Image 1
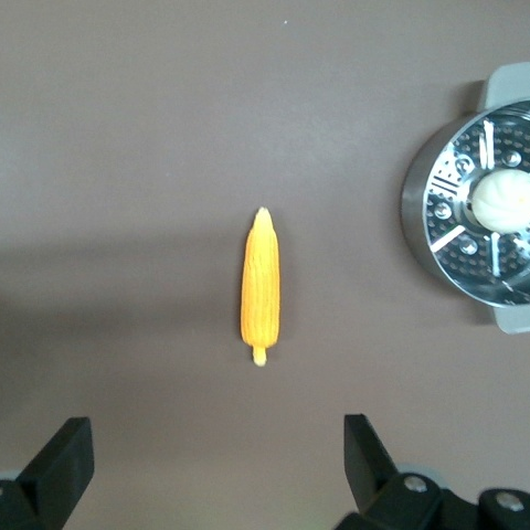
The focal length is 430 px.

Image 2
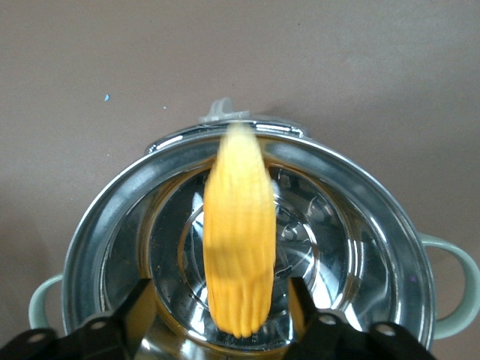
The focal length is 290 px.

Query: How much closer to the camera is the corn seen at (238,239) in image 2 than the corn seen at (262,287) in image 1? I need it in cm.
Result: 36.2 cm
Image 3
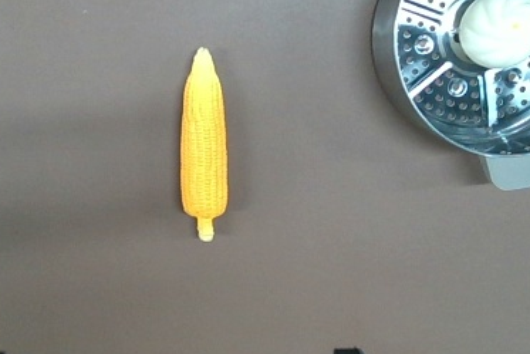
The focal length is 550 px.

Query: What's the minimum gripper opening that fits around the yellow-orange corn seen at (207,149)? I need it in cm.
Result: About 4.9 cm
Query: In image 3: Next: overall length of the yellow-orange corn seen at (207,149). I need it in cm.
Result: About 21.1 cm
